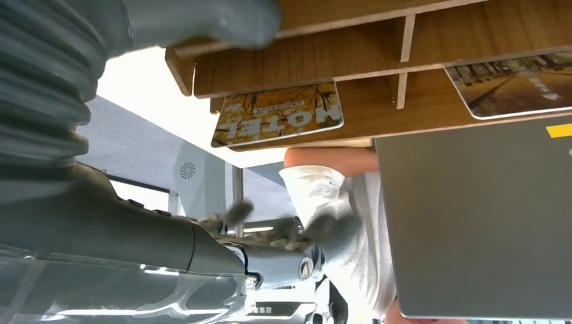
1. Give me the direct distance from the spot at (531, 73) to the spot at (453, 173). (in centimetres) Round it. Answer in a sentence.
Taking depth into account, the spot at (531, 73) and the spot at (453, 173) are 16 centimetres apart.
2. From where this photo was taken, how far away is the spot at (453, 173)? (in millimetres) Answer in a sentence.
From where the picture was taken, the spot at (453, 173) is about 261 millimetres away.
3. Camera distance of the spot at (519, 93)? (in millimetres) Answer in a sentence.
The camera sees the spot at (519, 93) at a depth of 108 millimetres.
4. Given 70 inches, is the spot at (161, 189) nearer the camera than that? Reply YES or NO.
NO.
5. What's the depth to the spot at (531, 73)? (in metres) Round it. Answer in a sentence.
From the lens, the spot at (531, 73) is about 0.11 metres away.
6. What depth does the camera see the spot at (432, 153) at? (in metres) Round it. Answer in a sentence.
Seen from the camera, the spot at (432, 153) lies at a depth of 0.28 metres.
